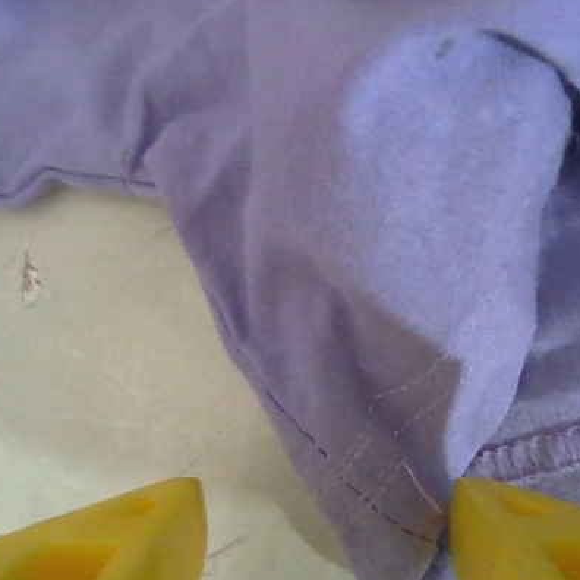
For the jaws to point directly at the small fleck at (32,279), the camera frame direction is up.
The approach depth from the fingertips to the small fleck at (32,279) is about 4.8 cm.
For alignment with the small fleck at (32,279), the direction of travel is left.
